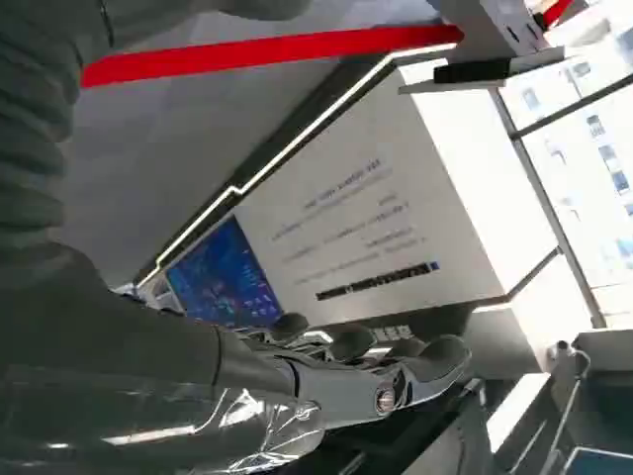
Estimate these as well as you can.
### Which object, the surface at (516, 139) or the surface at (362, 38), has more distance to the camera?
The surface at (516, 139)

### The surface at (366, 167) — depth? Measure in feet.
10.4 feet

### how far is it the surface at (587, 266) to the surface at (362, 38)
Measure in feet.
9.4 feet

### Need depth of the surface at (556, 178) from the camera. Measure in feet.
9.8 feet

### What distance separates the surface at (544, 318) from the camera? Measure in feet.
8.5 feet

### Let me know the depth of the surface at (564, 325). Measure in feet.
8.8 feet

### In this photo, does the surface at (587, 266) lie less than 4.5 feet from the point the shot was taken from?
Nope

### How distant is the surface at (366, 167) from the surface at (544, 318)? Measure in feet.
5.2 feet

